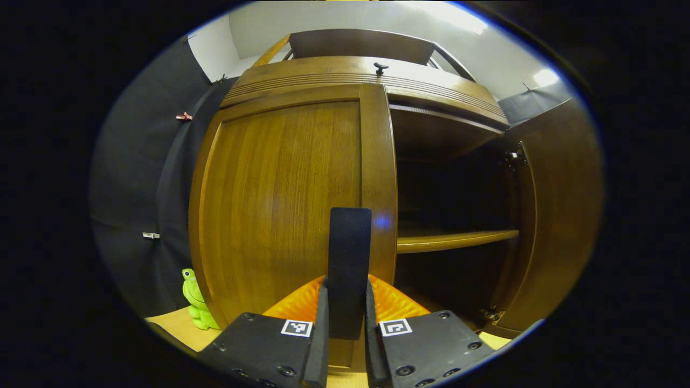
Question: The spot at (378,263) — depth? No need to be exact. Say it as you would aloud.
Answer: sixteen centimetres

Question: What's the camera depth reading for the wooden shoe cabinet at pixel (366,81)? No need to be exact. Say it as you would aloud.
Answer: twenty-two centimetres

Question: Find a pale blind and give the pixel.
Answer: pale blind not found

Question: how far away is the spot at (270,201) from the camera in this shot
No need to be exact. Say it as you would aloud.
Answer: eighteen centimetres

